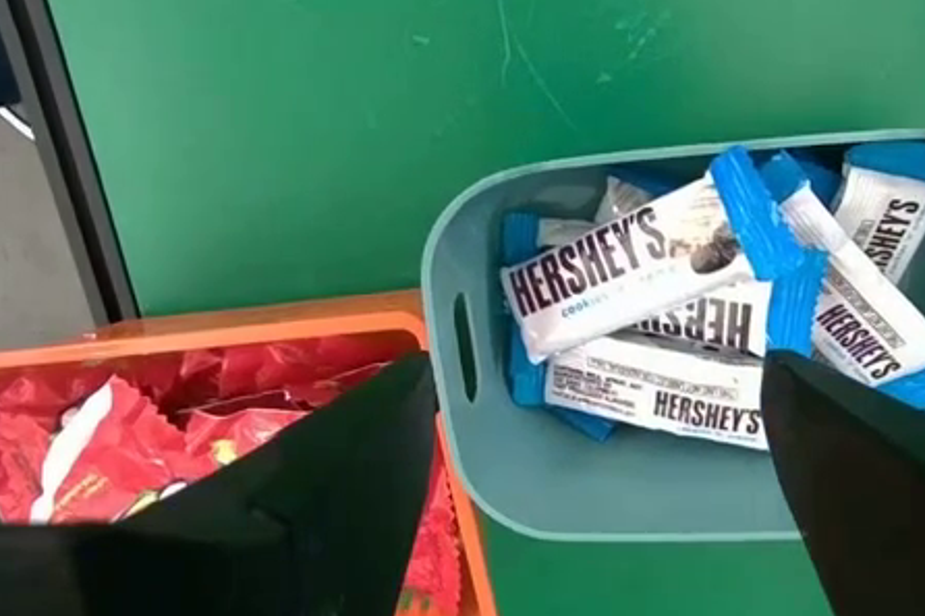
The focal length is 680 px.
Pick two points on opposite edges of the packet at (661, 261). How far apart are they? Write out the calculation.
True size ≈ 8.1 cm
Endpoints: (524, 335), (773, 203)
Size in pixels = √((773 − 524)² + (335 − 203)²) = 282 px
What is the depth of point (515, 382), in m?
0.217
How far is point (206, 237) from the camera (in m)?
0.237
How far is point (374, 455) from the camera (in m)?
0.073
